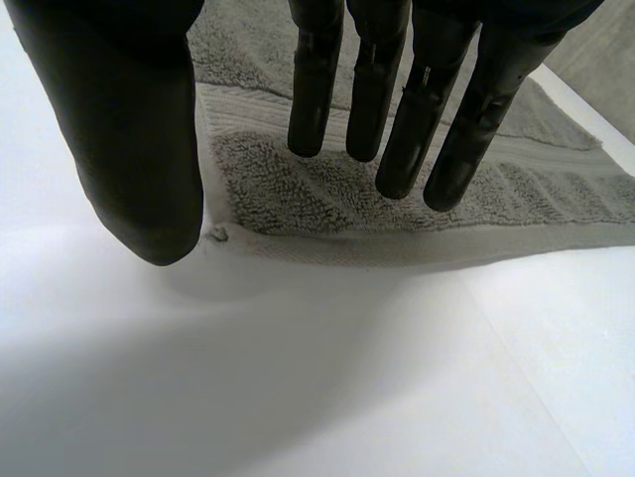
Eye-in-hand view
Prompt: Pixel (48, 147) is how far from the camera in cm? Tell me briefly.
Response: Around 13.2cm.

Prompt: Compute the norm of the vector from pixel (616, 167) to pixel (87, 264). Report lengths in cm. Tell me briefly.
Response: Around 43.9cm.

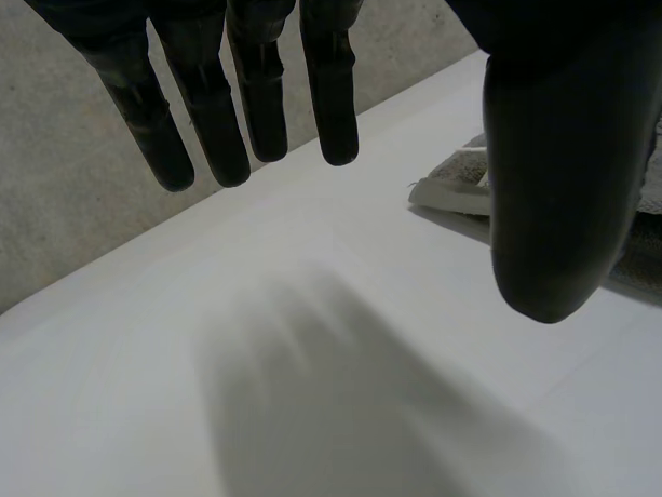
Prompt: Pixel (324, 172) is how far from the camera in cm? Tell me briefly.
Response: Around 50.2cm.

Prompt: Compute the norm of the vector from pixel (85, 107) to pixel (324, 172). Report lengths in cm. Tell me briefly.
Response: Around 30.8cm.

